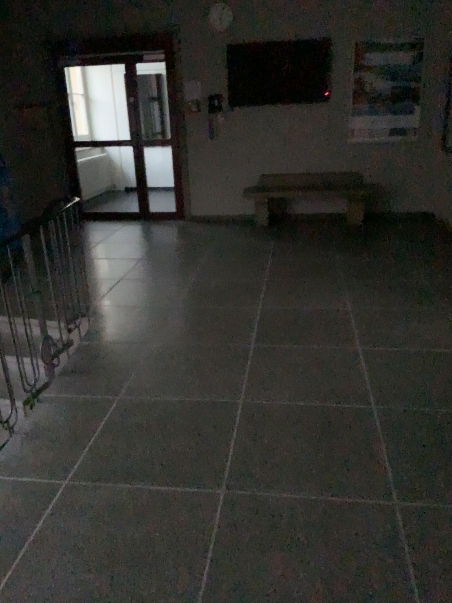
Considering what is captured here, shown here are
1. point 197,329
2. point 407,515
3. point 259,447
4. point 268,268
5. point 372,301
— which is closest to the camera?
point 407,515

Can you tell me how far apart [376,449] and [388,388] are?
53 centimetres

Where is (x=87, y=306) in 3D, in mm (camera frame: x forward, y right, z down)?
(4094, -1120, 92)

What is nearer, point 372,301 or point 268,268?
point 372,301

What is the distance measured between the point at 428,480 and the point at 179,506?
1033mm

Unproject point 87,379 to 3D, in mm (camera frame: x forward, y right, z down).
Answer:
(2994, -819, 501)

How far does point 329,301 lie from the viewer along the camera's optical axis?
3.96m

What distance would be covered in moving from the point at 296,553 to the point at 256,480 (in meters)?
0.39

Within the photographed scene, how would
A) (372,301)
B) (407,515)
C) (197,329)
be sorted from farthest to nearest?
(372,301) > (197,329) > (407,515)

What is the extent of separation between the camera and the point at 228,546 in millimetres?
1809

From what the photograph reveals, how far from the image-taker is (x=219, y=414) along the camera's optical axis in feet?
8.50

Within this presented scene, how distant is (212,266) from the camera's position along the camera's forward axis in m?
4.96

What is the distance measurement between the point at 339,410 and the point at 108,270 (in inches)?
121

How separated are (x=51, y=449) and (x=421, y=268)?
3.55m

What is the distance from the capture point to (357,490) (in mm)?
2051

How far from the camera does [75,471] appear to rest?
7.31 feet

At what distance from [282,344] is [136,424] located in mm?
1172

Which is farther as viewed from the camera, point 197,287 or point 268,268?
point 268,268

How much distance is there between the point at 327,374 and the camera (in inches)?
114

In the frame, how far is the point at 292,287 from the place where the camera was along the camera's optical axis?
14.1 ft

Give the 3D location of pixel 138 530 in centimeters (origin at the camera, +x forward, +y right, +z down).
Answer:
(190, -32, 89)

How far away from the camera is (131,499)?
2.05 m

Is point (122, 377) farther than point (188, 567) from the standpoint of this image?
Yes
